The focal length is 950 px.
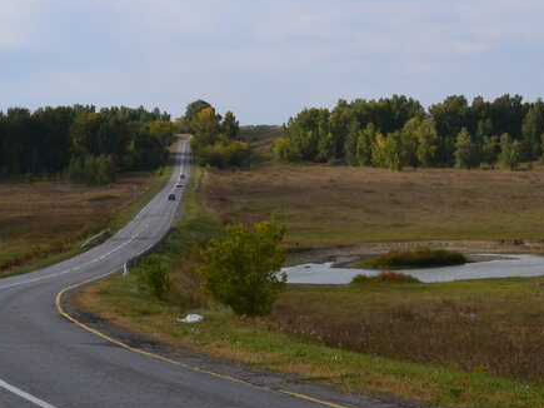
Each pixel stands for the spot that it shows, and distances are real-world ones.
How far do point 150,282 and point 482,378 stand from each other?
2176 cm

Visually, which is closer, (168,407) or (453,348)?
(168,407)

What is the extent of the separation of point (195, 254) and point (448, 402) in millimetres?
46983

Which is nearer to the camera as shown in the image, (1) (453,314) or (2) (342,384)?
(2) (342,384)

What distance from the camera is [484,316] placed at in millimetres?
39044

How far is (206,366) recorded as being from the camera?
1860 centimetres

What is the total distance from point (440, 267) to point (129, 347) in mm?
47051

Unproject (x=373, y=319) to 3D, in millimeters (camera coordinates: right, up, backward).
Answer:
(4092, -4700, -37958)

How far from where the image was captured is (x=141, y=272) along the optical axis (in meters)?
45.0

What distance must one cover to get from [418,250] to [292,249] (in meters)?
11.0

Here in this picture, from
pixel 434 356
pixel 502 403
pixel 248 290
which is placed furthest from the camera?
pixel 248 290

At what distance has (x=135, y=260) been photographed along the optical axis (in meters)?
53.8

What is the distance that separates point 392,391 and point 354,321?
72.0 feet

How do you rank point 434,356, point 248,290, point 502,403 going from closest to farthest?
point 502,403 → point 434,356 → point 248,290

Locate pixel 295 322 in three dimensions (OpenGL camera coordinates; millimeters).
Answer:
(903, -4483, -35463)

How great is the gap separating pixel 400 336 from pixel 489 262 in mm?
39208

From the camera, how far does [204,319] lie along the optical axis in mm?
29836

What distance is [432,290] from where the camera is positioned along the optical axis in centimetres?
5096

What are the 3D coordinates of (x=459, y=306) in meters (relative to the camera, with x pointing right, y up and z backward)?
(8.47, -4.64, -42.46)

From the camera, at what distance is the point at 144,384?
16.0m

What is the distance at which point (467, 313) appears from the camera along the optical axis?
40.3 metres

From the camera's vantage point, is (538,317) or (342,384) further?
(538,317)

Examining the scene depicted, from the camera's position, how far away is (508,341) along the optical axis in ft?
99.5
